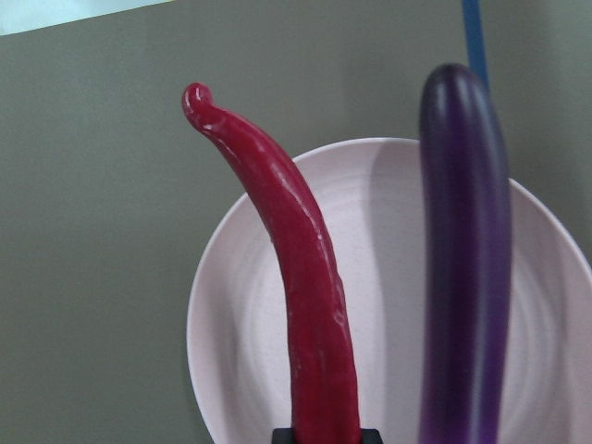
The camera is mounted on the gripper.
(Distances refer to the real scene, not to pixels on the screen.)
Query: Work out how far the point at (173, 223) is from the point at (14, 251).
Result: 14.1cm
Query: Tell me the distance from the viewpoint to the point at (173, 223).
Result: 30.9cm
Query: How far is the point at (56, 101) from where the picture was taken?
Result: 34.6cm
